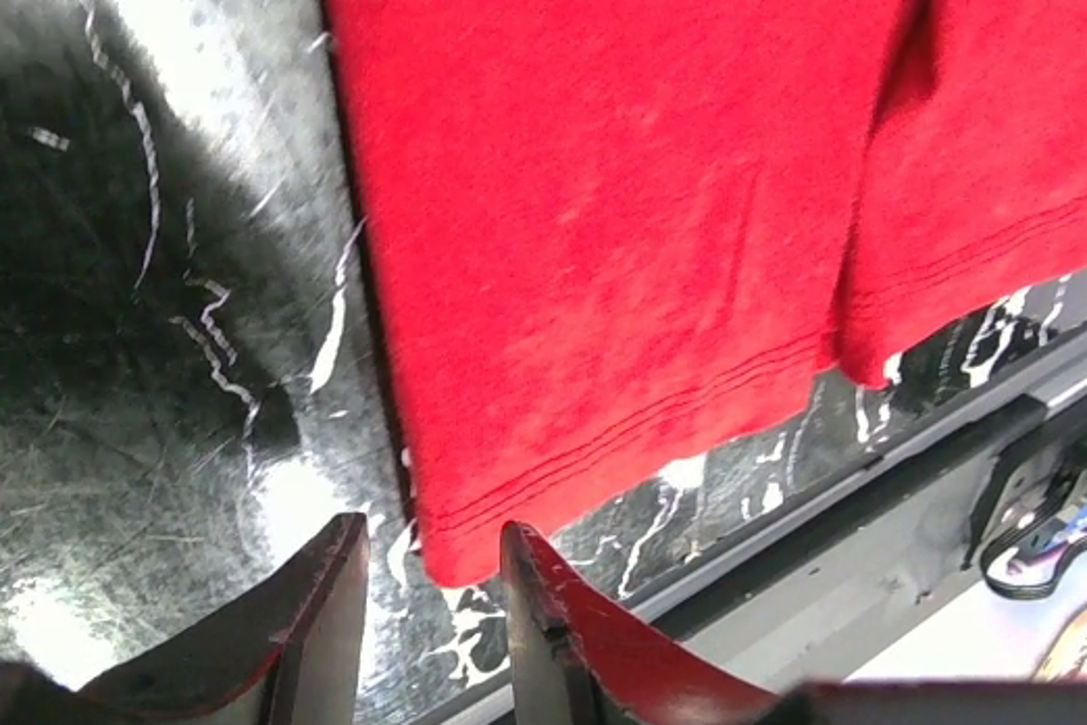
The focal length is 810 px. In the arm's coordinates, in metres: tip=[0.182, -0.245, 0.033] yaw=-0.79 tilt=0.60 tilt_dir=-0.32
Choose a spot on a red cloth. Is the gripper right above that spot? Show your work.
Red cloth: at (986, 186)
Spot straight below the gripper: (373, 470)
Offset right in the picture: about 0.178 m
Offset up in the picture: about 0.035 m
Picture right, in the arm's axes = (cos(yaw), sin(yaw)) = (cos(-0.79), sin(-0.79)) = (0.704, -0.710)
Picture up, in the arm's axes = (-sin(yaw), cos(yaw)) = (0.710, 0.704)
Move = offset right * picture right + offset up * picture up = 0.178 * (0.704, -0.710) + 0.035 * (0.710, 0.704) = (0.150, -0.102) m
New position = tip + move = (0.182, -0.245) + (0.150, -0.102) = (0.332, -0.347) m
Distance to move = sqrt(0.150^2 + (-0.102)^2) = 0.181 m
Lined up (within 0.02 m)? 0.181 >= 0.02, so no
